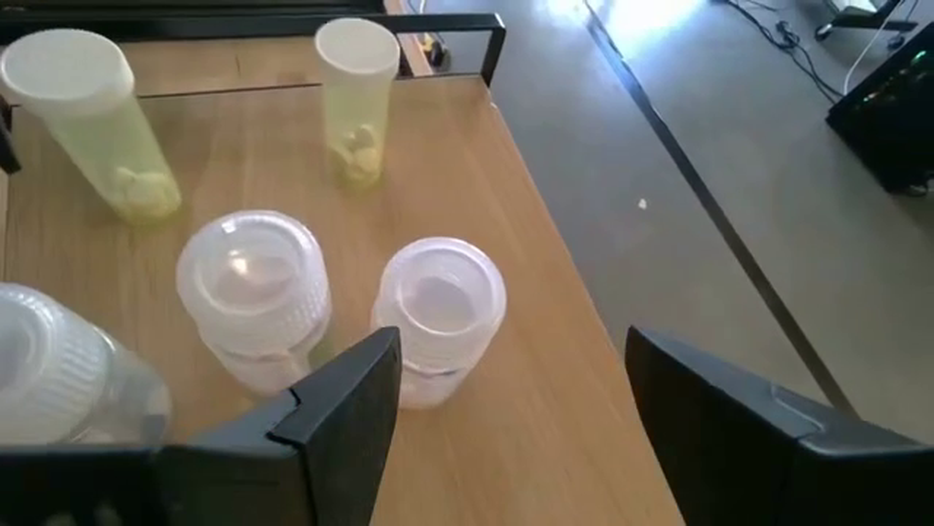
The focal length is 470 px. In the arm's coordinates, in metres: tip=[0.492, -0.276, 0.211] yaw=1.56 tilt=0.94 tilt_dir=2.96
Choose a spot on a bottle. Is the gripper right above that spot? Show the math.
Bottle: pixel (82, 393)
Where the gripper would land: (459, 418)
Gap right in the picture ≈ -0.094 m
Gap up in the picture ≈ -0.013 m, after correcting for the viewing angle (in raw pixels, the point is above the landing spot)
Picture right, in the arm's axes = (cos(yaw), sin(yaw)) = (cos(1.56), sin(1.56)) = (0.011, 1.000)
Picture up, in the arm's axes = (-sin(yaw), cos(yaw)) = (-1.000, 0.011)
Move = gap right · picture right + gap up · picture up = -0.094 · (0.011, 1.000) + (-0.013) · (-1.000, 0.011) = (0.012, -0.094) m
Goal = tip + move = (0.492, -0.276) + (0.012, -0.094) = (0.504, -0.370) m
Distance to move = √(0.012² + (-0.094)²) = 0.095 m
Lined up (within 0.02 m)? 0.095 ≥ 0.02, so no
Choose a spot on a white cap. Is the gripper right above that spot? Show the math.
White cap: pixel (66, 73)
Where the gripper would land: (459, 418)
Gap right in the picture ≈ -0.118 m
Gap up in the picture ≈ 0.059 m
Picture right, in the arm's axes = (cos(yaw), sin(yaw)) = (cos(1.56), sin(1.56)) = (0.011, 1.000)
Picture up, in the arm's axes = (-sin(yaw), cos(yaw)) = (-1.000, 0.011)
Move = gap right · picture right + gap up · picture up = -0.118 · (0.011, 1.000) + 0.059 · (-1.000, 0.011) = (-0.060, -0.117) m
Goal = tip + move = (0.492, -0.276) + (-0.060, -0.117) = (0.432, -0.393) m
Distance to move = √((-0.060)² + (-0.117)²) = 0.131 m
Lined up (within 0.02 m)? 0.131 ≥ 0.02, so no
